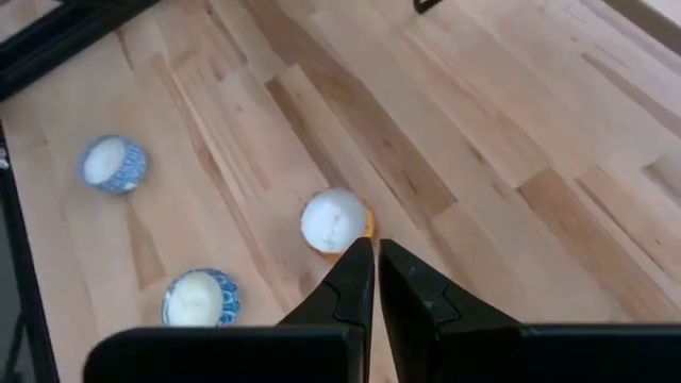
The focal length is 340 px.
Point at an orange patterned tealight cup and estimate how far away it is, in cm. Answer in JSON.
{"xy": [336, 218], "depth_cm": 28.7}
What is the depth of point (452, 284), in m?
0.073
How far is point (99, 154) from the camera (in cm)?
35.2
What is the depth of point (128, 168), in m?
0.352
